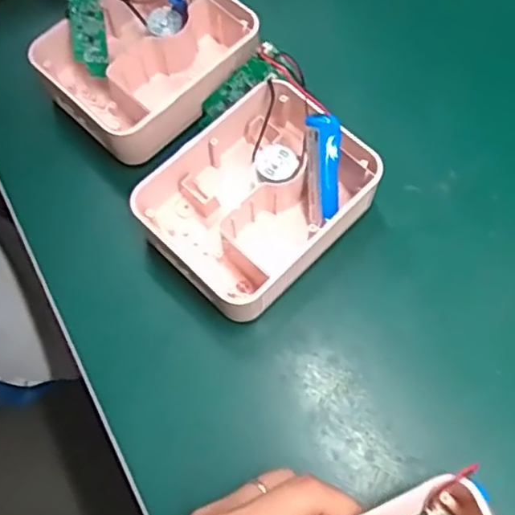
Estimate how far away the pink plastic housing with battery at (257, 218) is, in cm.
38.8
